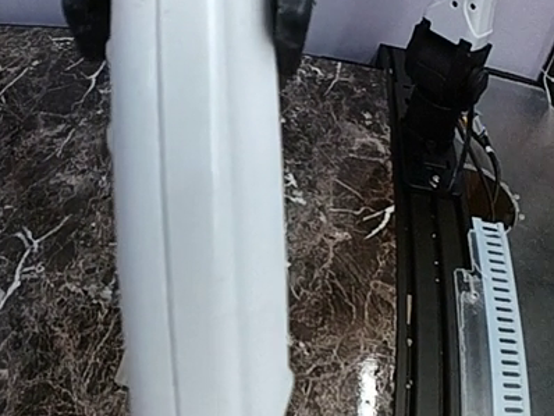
1. Identify whichever of pixel column 396, row 163 and pixel column 532, row 16 lies farther from the camera.
pixel column 532, row 16
2. Along the viewing direction, how far away is pixel column 430, row 78?
~18.2 inches
3. Please give distance of pixel column 52, row 370 from pixel column 430, row 78.
~17.4 inches
4. Where along the depth axis is pixel column 36, row 288, counting from the camera?
~14.5 inches
5. What's the distance to pixel column 434, row 188 from the camera position?
~19.5 inches
6. What's the length of the vector from pixel column 532, row 16 to pixel column 36, row 288?
~30.1 inches
